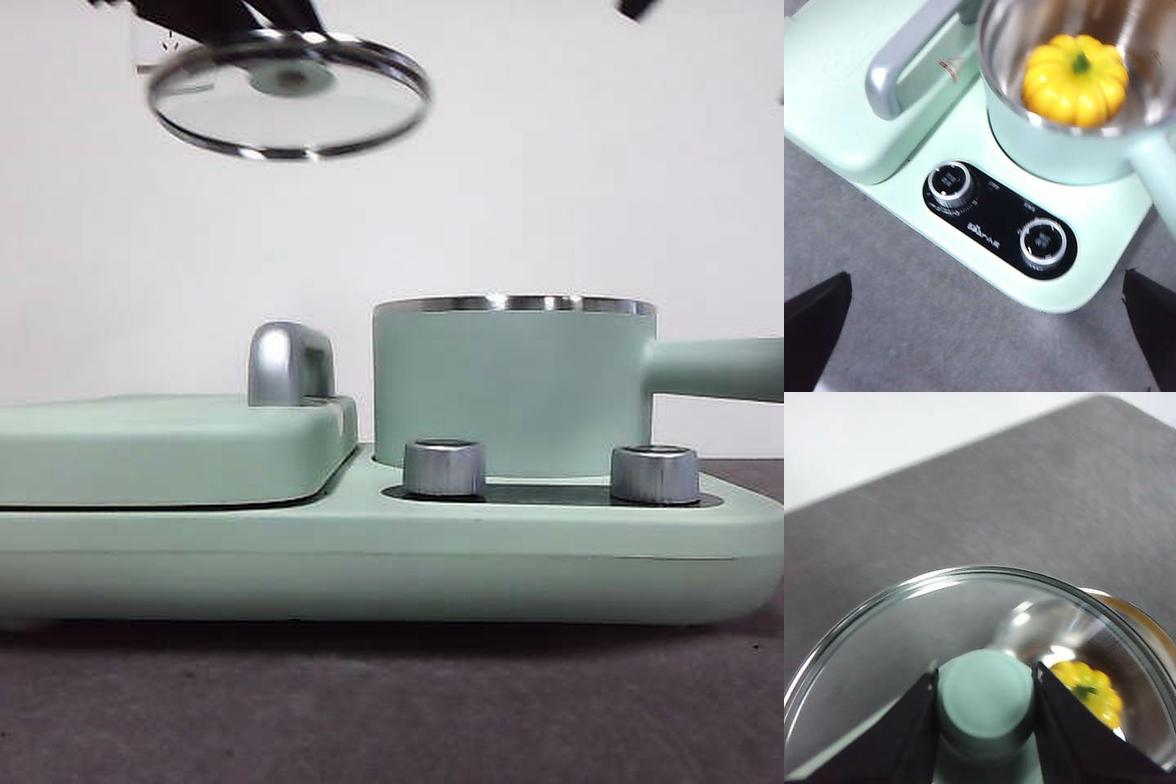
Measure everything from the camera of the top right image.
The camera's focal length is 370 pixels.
shift to point the fingers at the pumpkin @ (1075, 79) ... Right: 0.063 meters, up: 0.054 meters
alignment offset from the gripper's centerline to the small steamer @ (1062, 151) ... Right: 0.049 meters, up: 0.012 meters
gripper advance to level with the pumpkin @ (1075, 79) ... 0.170 meters
